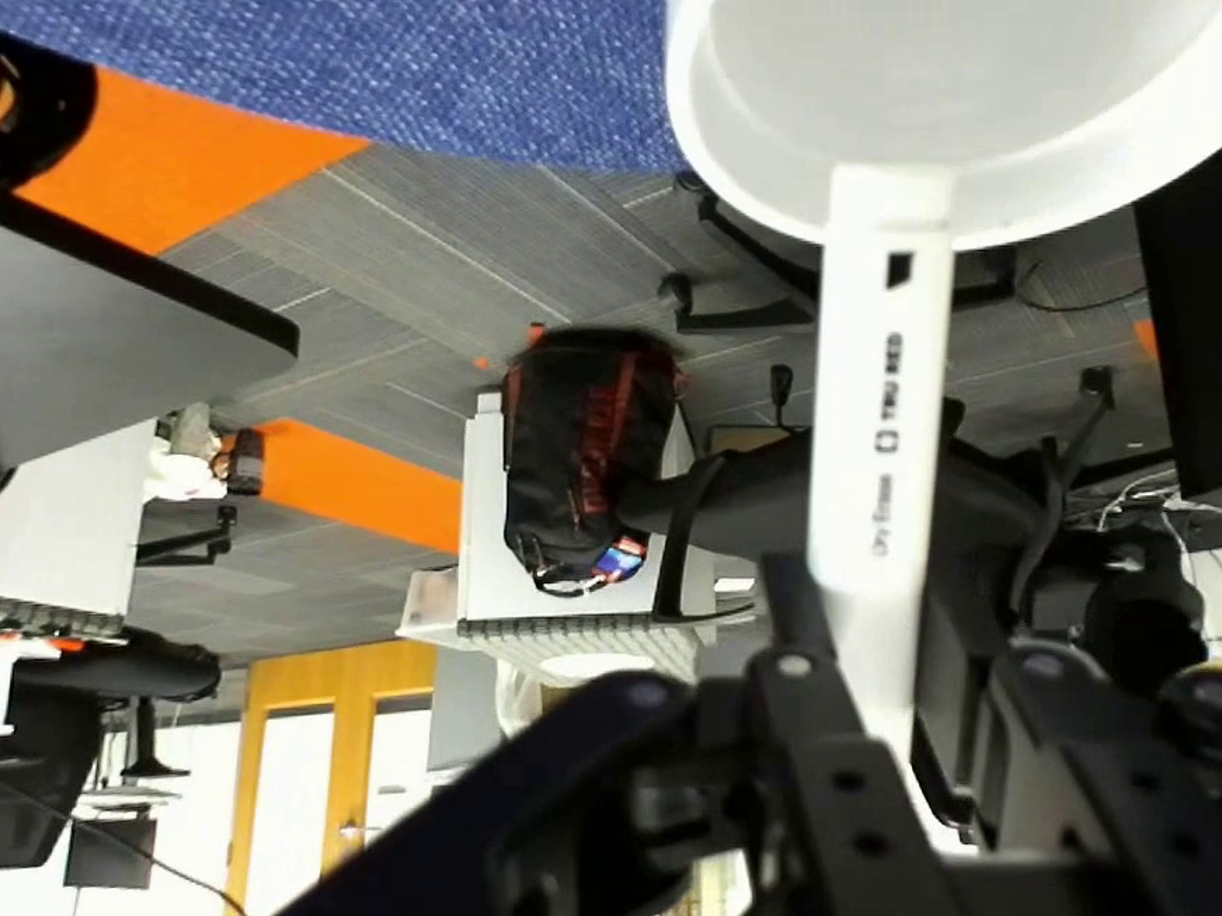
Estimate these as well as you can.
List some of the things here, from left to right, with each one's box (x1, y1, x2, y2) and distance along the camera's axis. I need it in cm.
black red bag: [502, 328, 679, 596], 214.0 cm
black office chair: [617, 369, 1207, 828], 167.2 cm
black office chair: [658, 173, 1017, 335], 185.6 cm

